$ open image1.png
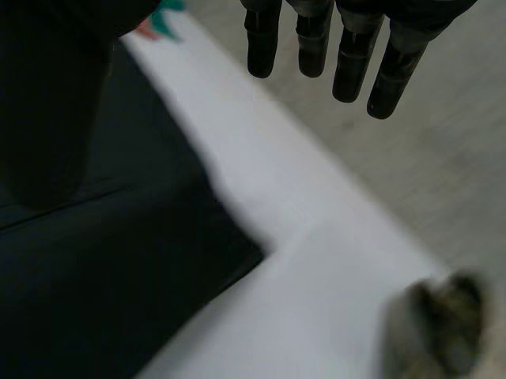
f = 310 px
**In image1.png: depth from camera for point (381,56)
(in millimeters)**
about 558 mm

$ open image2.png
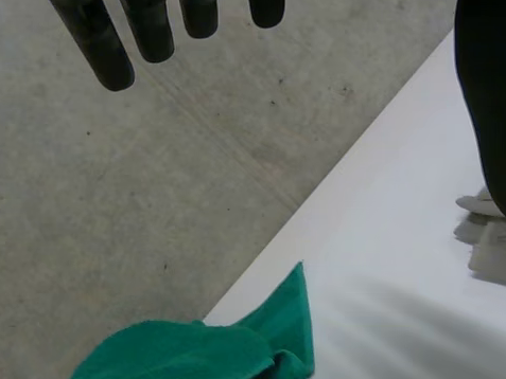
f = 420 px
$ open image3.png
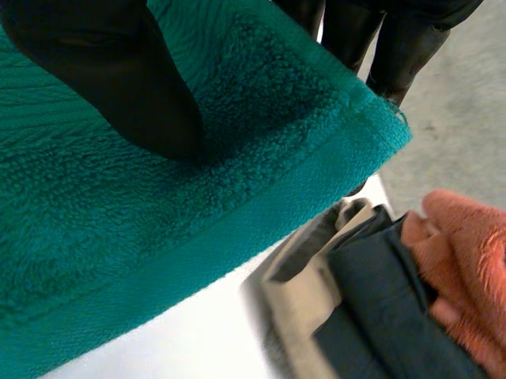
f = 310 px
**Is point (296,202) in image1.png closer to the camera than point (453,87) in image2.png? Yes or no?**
yes

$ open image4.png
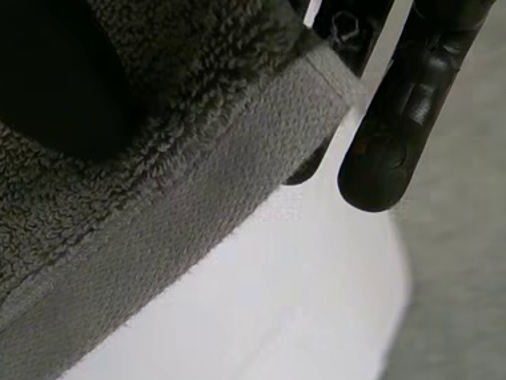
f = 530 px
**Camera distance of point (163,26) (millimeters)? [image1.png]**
about 591 mm

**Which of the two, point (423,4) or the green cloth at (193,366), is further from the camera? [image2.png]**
point (423,4)

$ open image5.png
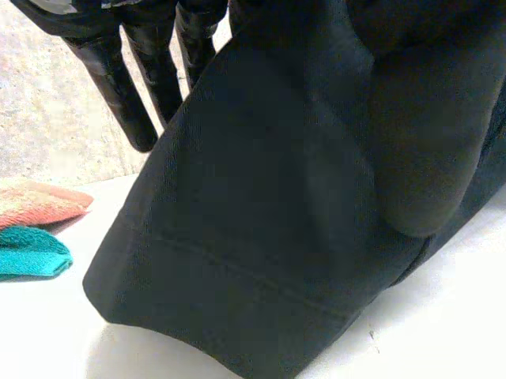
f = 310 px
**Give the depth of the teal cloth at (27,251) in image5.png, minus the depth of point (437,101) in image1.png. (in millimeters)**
-312 mm

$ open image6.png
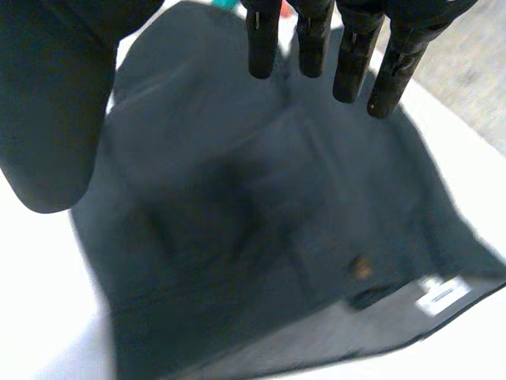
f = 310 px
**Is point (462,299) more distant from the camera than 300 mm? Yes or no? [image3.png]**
no

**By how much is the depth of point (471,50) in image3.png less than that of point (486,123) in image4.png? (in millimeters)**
108 mm

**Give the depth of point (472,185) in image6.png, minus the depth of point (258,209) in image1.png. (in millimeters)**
99 mm

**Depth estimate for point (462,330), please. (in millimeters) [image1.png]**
about 243 mm

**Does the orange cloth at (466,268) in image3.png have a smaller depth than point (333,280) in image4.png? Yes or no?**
yes

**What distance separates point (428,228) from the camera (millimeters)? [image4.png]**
about 636 mm

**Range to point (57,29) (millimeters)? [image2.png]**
about 604 mm

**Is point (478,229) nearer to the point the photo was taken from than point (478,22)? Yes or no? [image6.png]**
yes

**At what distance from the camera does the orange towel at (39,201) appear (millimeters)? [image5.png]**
about 267 mm

